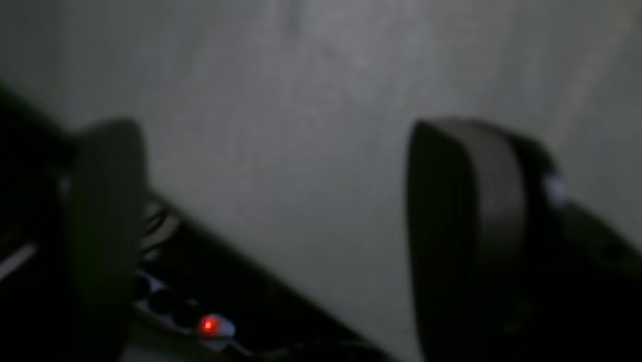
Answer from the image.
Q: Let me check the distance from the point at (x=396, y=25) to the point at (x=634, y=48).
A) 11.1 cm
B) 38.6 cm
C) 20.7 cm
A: A
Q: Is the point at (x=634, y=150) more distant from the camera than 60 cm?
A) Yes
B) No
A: B
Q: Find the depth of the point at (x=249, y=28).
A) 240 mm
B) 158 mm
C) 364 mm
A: A
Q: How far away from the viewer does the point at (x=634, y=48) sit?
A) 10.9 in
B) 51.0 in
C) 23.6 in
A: A
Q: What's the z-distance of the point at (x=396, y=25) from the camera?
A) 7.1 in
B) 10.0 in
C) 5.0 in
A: B
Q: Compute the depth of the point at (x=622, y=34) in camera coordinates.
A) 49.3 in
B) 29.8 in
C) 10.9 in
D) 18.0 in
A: C
